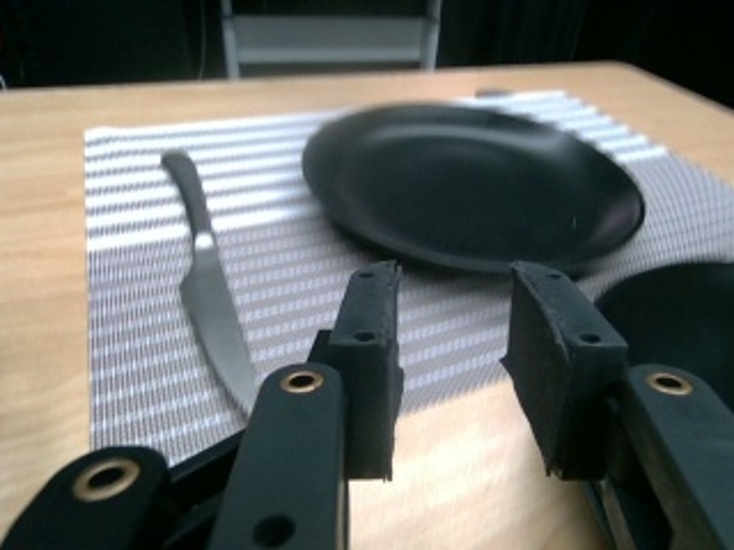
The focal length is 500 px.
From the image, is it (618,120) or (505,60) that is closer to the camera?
(618,120)

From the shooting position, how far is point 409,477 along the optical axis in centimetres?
17.8

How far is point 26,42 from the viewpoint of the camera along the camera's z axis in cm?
160.0

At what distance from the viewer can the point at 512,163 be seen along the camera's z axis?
354 mm

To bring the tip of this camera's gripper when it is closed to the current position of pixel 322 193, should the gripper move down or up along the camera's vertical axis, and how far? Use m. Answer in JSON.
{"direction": "up", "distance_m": 0.053}

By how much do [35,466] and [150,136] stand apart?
260mm

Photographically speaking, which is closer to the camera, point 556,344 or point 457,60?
point 556,344

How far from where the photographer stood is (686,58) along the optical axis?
1.283 meters

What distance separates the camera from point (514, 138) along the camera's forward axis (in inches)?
14.73

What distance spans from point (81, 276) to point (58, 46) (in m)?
1.702

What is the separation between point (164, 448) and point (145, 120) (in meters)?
0.296

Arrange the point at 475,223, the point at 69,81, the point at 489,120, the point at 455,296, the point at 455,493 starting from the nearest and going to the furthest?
the point at 455,493, the point at 455,296, the point at 475,223, the point at 489,120, the point at 69,81

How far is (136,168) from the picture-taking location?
0.337 metres

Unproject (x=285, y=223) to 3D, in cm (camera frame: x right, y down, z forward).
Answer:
(-4.7, -3.0, 29.6)

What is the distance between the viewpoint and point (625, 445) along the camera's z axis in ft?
0.214

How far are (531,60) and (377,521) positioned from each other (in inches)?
101.13

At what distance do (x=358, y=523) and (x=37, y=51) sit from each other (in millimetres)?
1936

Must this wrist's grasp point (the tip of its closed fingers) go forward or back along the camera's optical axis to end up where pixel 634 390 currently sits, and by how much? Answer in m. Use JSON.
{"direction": "back", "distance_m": 0.048}

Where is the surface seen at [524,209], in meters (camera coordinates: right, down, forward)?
(0.100, -0.041, 0.308)

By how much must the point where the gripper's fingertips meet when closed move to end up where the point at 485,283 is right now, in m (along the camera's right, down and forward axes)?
(0.045, -0.003, 0.151)

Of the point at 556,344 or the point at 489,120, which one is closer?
the point at 556,344

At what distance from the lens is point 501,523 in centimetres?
16.6

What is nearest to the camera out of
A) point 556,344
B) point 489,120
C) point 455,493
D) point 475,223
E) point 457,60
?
point 556,344

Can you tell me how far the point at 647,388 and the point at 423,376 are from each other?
0.152m

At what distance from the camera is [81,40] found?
5.065 feet

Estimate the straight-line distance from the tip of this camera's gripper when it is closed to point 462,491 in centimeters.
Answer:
9.4

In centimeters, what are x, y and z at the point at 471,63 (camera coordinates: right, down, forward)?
(48.2, -97.4, 225.2)
